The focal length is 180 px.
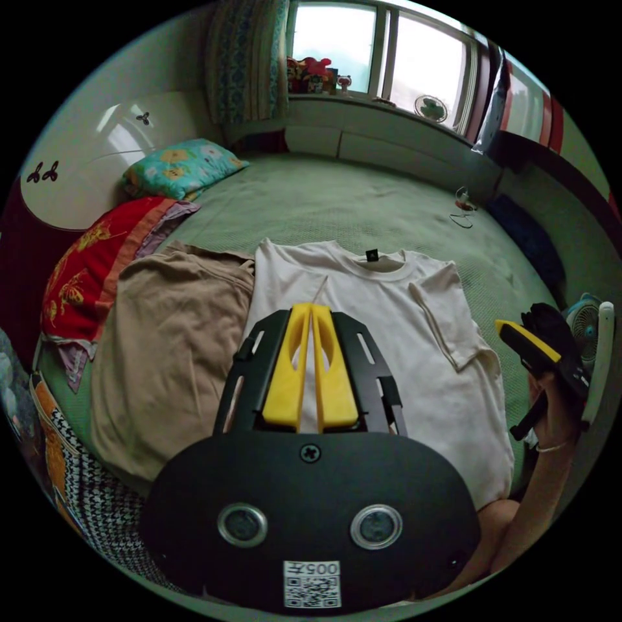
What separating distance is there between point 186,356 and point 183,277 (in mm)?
128

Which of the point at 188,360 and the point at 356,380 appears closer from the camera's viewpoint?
the point at 356,380

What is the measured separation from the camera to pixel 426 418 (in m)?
0.226

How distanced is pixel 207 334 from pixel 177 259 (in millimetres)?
148

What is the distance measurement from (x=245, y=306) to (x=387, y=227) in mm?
470

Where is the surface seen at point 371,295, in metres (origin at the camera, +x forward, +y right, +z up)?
(0.332, 0.109, 0.038)

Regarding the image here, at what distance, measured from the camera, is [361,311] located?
0.313 m

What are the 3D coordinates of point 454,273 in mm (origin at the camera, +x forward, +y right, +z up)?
(351, 335, 100)

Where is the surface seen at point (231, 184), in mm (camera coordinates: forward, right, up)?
(650, -374, 596)

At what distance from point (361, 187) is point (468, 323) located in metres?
0.719

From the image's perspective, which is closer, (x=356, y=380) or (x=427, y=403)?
(x=356, y=380)

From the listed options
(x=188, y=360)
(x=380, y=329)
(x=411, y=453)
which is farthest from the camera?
(x=380, y=329)

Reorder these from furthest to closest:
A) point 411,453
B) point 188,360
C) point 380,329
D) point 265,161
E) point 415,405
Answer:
point 265,161 → point 380,329 → point 415,405 → point 188,360 → point 411,453

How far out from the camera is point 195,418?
0.177 meters

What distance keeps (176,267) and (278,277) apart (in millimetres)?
174

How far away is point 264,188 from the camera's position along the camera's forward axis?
616 mm

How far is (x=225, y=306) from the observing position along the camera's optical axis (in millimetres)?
242

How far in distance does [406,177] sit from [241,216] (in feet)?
3.849

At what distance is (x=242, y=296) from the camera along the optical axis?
26.0cm

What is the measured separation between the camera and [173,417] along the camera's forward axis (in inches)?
6.52

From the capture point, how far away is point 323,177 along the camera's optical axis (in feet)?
2.365

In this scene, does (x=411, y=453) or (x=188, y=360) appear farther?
(x=188, y=360)

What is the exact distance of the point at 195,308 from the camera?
22.6 centimetres
